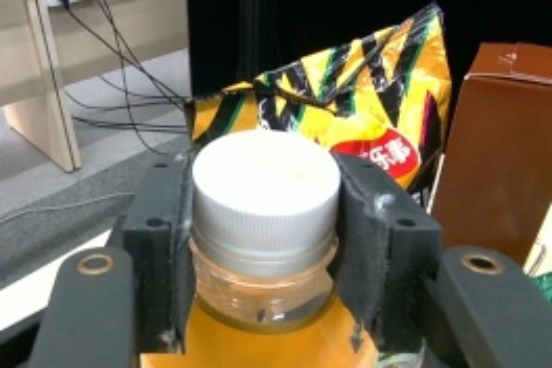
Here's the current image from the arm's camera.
the on-screen vertical direction for getting the white cap at column 264, row 172 to the brown box at column 527, row 99 is up
Relative to the white cap at column 264, row 172, the juice bottle at column 281, row 350 is, in the camera's directions, 0.003 m right, 0.034 m down and 0.003 m back.
In image terms, the vertical direction the juice bottle must move to reach the crisp bag at column 360, row 95 is up.
For it to be horizontally centred in the picture, the crisp bag at column 360, row 95 would have to travel to the left.
For the brown box at column 527, row 99 to be centred across the width of the image, it must move to the left.
the juice bottle is the destination; in depth from the camera, the crisp bag at column 360, row 95 goes closer
Pushing the brown box at column 527, row 99 to the juice bottle moves it, in depth from the camera, closer
